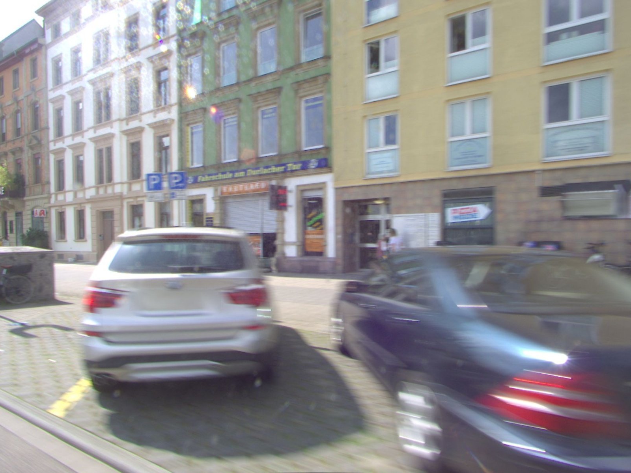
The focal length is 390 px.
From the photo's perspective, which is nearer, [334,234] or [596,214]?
[596,214]

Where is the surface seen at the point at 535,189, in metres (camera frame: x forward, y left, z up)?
(11.58, -6.56, 1.34)

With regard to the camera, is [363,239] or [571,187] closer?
[571,187]

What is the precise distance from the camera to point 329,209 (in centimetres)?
1549

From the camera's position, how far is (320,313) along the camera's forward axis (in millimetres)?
8335

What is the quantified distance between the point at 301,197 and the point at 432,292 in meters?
14.0

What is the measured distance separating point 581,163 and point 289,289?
897 centimetres

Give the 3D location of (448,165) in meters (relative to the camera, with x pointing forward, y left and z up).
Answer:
(12.97, -4.45, 2.28)

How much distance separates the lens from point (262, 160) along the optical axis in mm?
17283

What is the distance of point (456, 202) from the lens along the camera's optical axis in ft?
42.1

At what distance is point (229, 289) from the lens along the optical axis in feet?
11.5

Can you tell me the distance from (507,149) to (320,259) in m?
7.63

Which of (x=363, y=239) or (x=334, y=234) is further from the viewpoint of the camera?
(x=363, y=239)

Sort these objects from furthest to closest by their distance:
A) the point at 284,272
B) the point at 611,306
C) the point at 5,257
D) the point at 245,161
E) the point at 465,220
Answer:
the point at 245,161 → the point at 284,272 → the point at 465,220 → the point at 5,257 → the point at 611,306

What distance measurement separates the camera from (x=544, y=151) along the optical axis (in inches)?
453

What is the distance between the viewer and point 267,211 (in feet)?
57.5

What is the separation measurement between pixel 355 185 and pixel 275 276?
455 centimetres

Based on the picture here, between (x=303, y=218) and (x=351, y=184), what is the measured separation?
2756mm

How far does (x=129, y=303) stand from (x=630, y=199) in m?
12.4

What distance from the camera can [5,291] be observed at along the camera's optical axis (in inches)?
371

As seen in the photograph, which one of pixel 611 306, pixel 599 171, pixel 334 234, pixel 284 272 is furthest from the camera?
pixel 284 272

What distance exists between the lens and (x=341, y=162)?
49.2ft

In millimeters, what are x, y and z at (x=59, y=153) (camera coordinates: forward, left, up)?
(27316, 17984, 5574)
